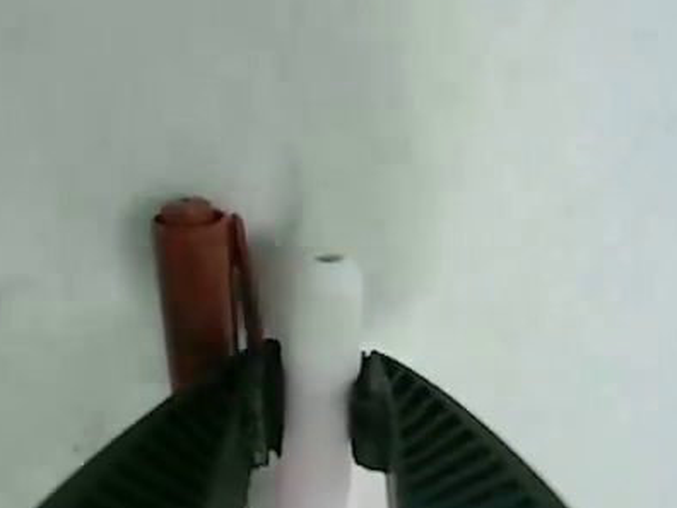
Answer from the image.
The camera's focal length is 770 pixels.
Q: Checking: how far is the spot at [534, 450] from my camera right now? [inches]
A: 6.2 in.
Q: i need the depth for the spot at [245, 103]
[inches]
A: 4.9 in.
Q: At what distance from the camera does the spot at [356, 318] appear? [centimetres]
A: 12.8 cm.
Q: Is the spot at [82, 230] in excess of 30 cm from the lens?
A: No.
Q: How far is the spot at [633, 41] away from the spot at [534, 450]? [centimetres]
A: 8.1 cm.
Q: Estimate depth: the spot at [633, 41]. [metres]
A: 0.125 m.
